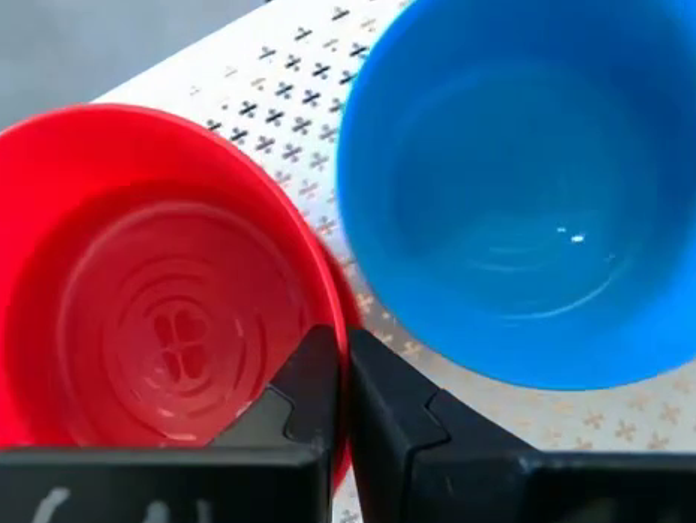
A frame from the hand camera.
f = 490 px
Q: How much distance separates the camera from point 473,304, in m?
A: 0.181 metres.
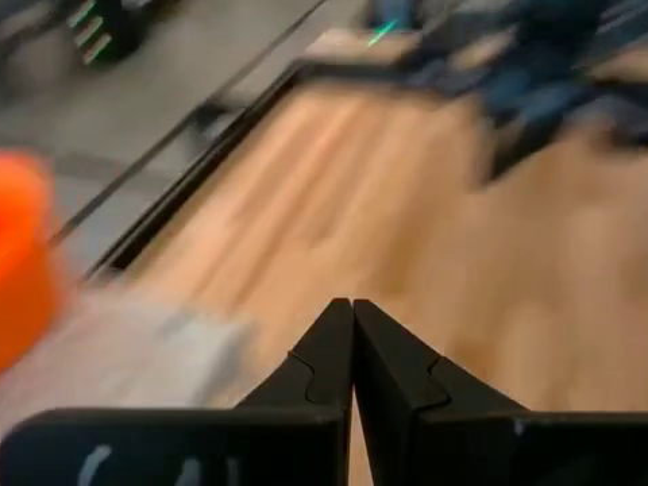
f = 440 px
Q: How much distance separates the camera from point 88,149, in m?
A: 2.363 metres.
